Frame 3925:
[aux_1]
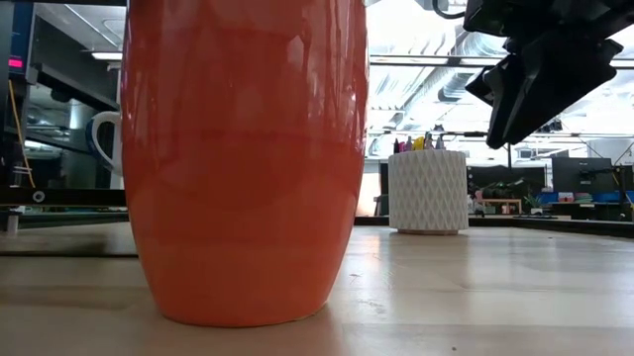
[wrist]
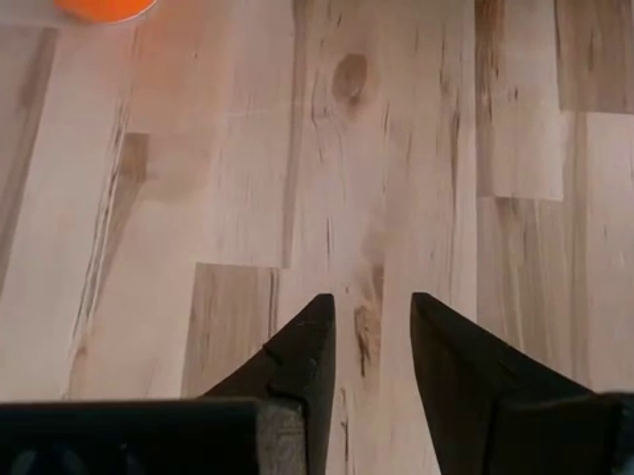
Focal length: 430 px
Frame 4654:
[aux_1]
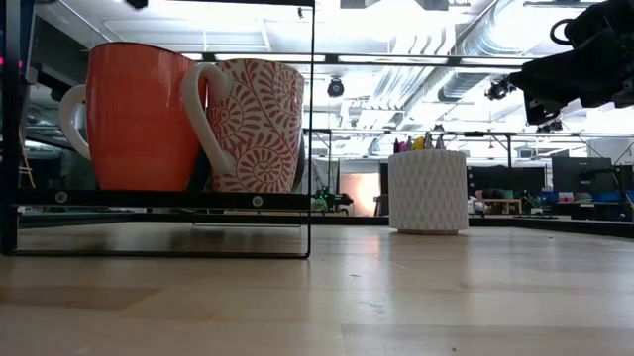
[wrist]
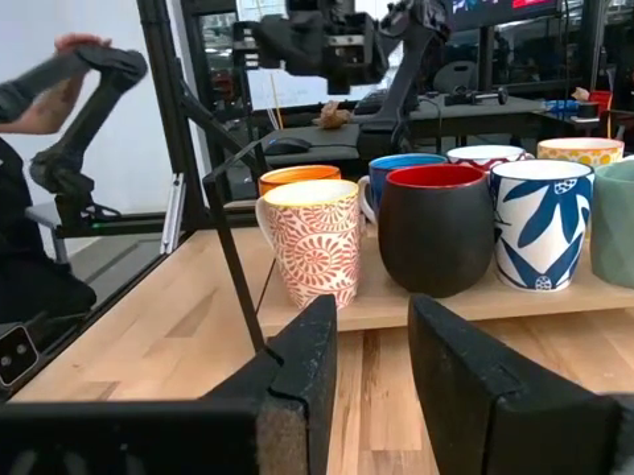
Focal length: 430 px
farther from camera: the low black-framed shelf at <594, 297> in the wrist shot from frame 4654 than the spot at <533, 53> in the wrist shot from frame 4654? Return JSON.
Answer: {"answer": false}
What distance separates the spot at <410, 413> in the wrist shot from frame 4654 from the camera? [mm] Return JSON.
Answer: {"answer_mm": 323}
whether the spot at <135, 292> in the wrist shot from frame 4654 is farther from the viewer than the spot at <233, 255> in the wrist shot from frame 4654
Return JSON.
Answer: {"answer": true}
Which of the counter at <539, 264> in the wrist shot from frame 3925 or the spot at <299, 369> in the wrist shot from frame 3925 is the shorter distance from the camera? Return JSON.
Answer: {"answer": "spot at <299, 369> in the wrist shot from frame 3925"}
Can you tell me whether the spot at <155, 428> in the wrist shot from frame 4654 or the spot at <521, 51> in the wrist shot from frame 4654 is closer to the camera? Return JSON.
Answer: {"answer": "spot at <155, 428> in the wrist shot from frame 4654"}
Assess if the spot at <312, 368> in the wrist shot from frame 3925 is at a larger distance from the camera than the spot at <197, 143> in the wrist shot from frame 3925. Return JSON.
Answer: {"answer": false}
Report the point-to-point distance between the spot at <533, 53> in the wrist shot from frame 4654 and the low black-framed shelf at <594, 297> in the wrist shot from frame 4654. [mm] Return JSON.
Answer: {"answer_mm": 3106}
